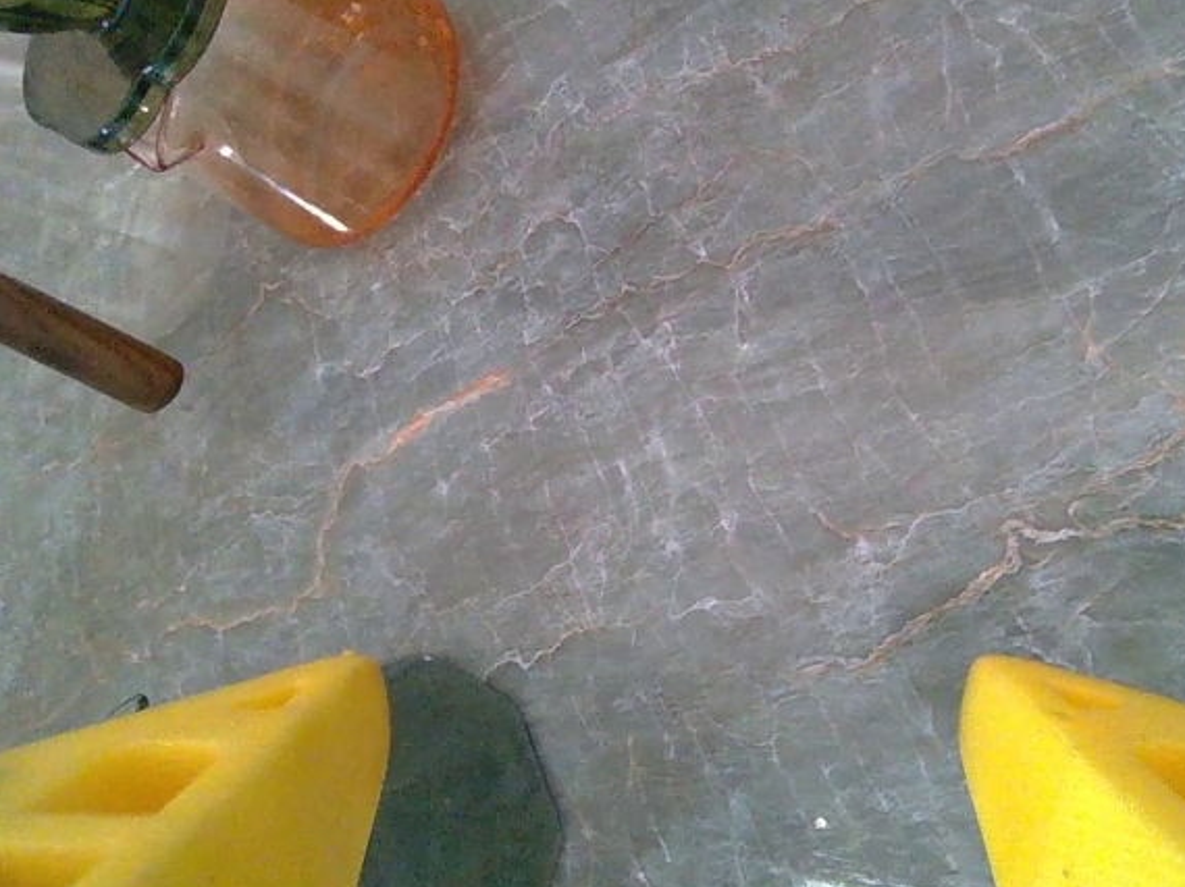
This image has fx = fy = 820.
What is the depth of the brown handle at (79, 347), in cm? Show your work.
Real size ≈ 2.2 cm
Endpoints: (66, 375), (95, 317)
Apparent size = √((95 - 66)² + (375 - 317)²) = 65 px
Distance = focal length × real size / apparent size = 820 × 2.2 / 65 = 27.8 cm
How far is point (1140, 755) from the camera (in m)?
0.07
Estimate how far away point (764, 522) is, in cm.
20.6
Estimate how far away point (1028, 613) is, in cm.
17.4
